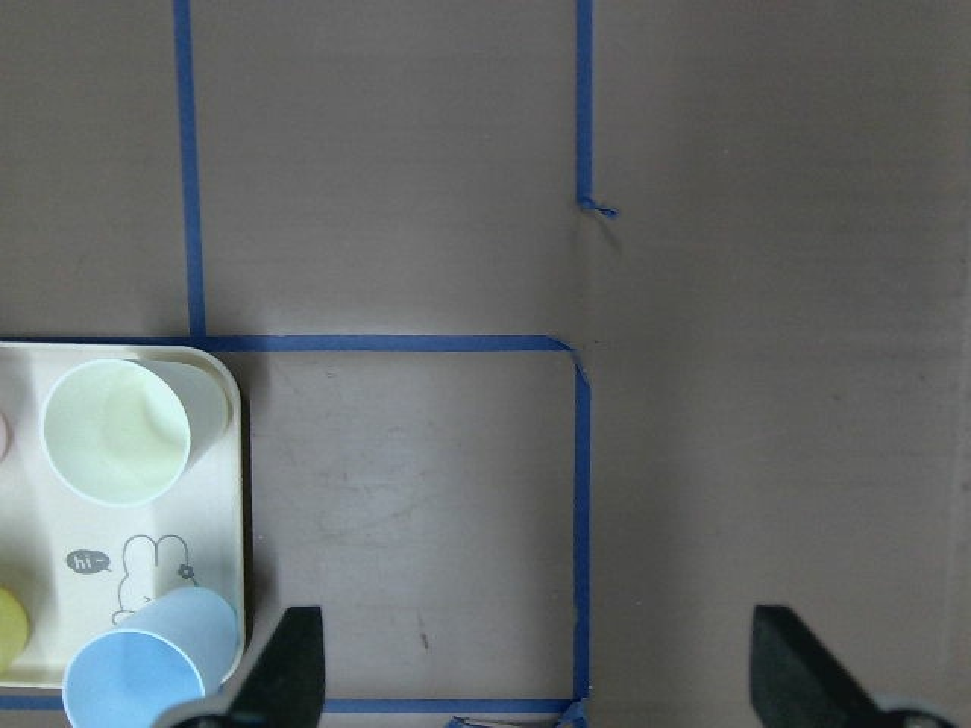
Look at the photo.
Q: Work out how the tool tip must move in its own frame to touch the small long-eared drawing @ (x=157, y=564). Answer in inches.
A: left: 9.0 inches, down: 4.1 inches, forward: 11.2 inches
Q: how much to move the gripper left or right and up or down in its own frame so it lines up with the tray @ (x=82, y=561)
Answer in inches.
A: left: 11.0 inches, down: 4.0 inches
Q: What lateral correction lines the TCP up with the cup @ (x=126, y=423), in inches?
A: left: 9.5 inches
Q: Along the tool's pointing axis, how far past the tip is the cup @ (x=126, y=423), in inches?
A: 11.0 inches
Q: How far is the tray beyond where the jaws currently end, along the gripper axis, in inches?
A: 11.1 inches
